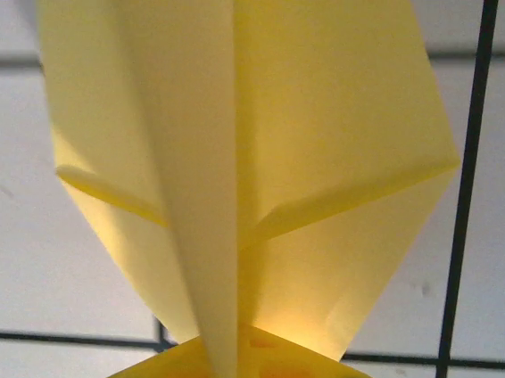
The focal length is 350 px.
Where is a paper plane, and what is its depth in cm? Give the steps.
Location: (296, 133)
Opposite edges: (82, 212), (430, 212)
Span in pixels = 430 - 82 = 348 px
True span ≈ 11.4 cm
Distance from the camera = focal length * true span / span in pixels = 350 * 11.4 / 348 = 11.5 cm
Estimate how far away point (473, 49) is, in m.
0.103
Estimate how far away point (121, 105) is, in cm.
10.9
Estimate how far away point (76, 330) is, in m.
0.133
